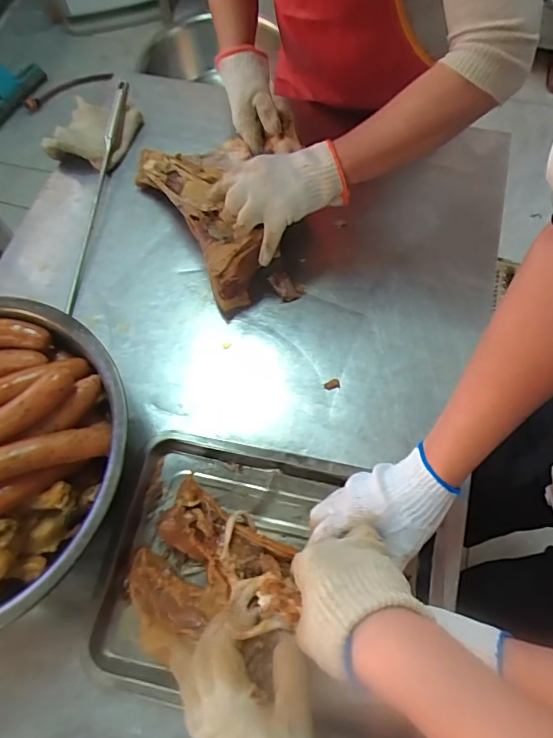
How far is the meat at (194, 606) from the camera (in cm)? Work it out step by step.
Edge pixels: (133, 555), (273, 649)
Physical span ~ 16.2 cm
Span in the image = sqrt((273 - 133)**2 + (649 - 555)**2) = 169 px
Focal length ~ 470 px
Depth = focal length * physical span / span in the image = 470 * 16.2 / 169 = 45.1 cm
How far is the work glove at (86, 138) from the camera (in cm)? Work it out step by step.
Edge pixels: (42, 140), (133, 139)
Physical span ~ 14.6 cm
Span in the image = sqrt((133 - 42)**2 + (140 - 139)**2) = 91 px
Depth = focal length * physical span / span in the image = 470 * 14.6 / 91 = 75.4 cm
